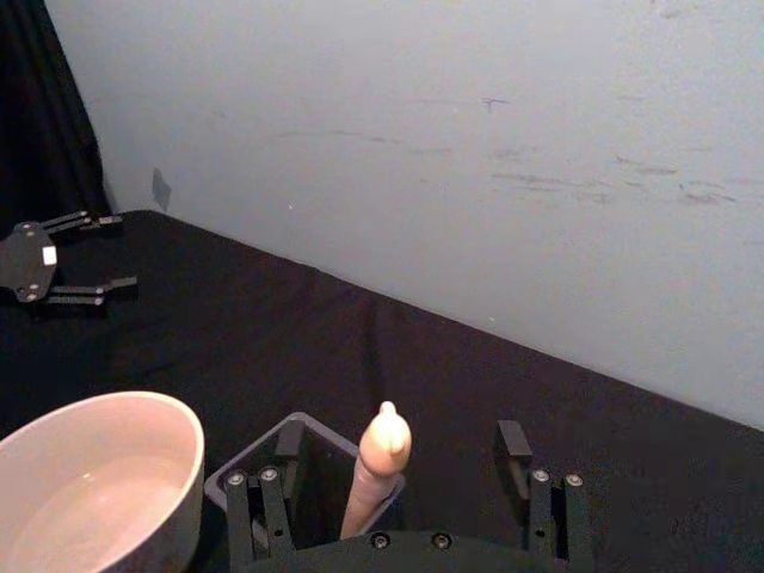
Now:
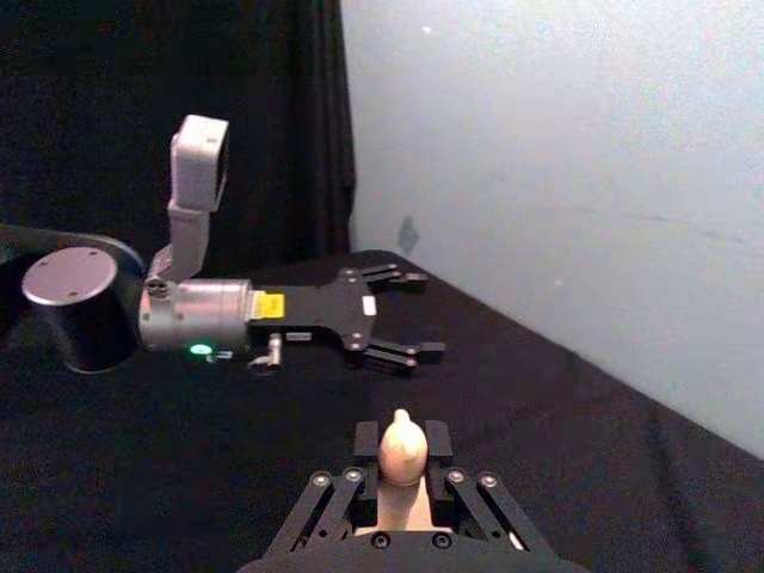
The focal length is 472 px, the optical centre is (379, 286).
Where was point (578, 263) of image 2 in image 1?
[299, 186]
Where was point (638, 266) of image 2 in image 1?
[340, 179]
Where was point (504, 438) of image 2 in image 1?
[239, 355]
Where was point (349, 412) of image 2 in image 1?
[83, 371]
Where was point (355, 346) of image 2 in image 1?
[31, 297]
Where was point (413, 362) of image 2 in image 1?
[101, 300]
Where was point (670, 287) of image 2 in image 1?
[365, 192]
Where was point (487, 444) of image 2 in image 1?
[222, 364]
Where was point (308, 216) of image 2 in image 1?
[48, 186]
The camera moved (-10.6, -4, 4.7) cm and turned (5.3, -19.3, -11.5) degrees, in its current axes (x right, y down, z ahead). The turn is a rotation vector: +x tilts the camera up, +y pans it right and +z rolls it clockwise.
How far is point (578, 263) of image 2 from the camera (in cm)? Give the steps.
Match in image 1: (299, 186)
Lens distortion: small
With the camera's turn undone = (299, 186) rotated by (-5.3, 19.3, 11.5) degrees = (476, 233)
Parallax in x = 476 - 578 = -102 px
Pixels from centre = 476 - 379 = 97 px
Depth = (focal length · move right - pixels from centre · move ahead) / parallax = (472 · (-10.6) - 97 · 4.7) / (-102) = (-5003.2 - 455.9) / (-102) = -5459.1 / (-102) = 53.5 cm
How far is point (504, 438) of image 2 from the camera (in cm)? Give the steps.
Match in image 1: (239, 355)
Lens distortion: small
With the camera's turn undone = (239, 355) rotated by (-5.3, 19.3, 11.5) degrees = (385, 383)
Parallax in x = 385 - 504 = -119 px
Pixels from centre = 385 - 379 = 6 px
Depth = (focal length · move right - pixels from centre · move ahead) / parallax = (472 · (-10.6) - 6 · 4.7) / (-119) = (-5003.2 - 28.2) / (-119) = -5031.4 / (-119) = 42.3 cm
